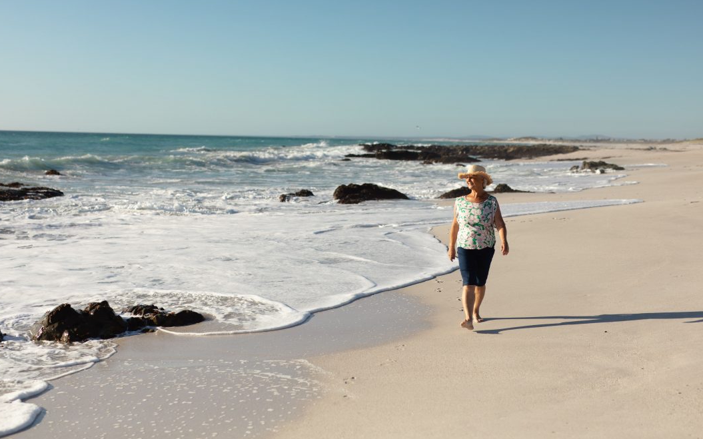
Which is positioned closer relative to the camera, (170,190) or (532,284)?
(532,284)

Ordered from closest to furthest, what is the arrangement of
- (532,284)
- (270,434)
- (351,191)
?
(270,434)
(532,284)
(351,191)

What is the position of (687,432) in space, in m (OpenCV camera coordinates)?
(1.65, 1.05, 2.97)

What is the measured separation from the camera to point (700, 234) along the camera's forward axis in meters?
8.33

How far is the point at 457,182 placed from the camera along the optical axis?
24585mm

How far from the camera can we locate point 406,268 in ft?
25.3

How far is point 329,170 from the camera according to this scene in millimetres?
36562

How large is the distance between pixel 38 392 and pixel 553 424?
10.4 feet

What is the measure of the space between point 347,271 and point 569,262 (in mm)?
2761

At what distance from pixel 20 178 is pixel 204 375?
23.6 m

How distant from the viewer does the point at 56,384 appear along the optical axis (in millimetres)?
4087

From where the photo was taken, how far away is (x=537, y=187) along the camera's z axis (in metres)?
21.3

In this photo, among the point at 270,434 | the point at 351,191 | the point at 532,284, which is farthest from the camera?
the point at 351,191

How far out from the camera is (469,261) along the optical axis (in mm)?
5139

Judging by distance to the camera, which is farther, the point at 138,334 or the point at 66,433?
the point at 138,334

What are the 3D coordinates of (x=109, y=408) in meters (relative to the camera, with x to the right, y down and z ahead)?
(-1.47, 1.14, 3.65)

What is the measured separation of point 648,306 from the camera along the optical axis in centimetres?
537

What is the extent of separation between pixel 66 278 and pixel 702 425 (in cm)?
658

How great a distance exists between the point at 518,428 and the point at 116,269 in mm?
5895

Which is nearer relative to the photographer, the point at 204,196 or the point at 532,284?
the point at 532,284

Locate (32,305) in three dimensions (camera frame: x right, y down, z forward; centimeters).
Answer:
(-318, 86, 602)

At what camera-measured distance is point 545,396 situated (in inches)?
140

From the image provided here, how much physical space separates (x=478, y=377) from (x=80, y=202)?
553 inches
